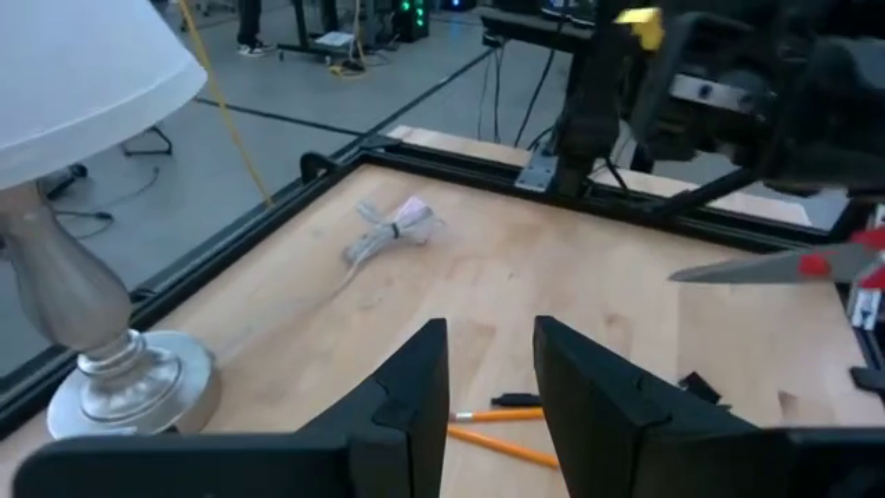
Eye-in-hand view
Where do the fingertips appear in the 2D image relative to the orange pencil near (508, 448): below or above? above
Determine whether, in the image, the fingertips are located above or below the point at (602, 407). above
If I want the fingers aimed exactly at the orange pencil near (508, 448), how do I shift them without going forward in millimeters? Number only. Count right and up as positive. [42, -233]
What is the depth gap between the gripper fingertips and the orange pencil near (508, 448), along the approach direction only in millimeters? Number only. 207
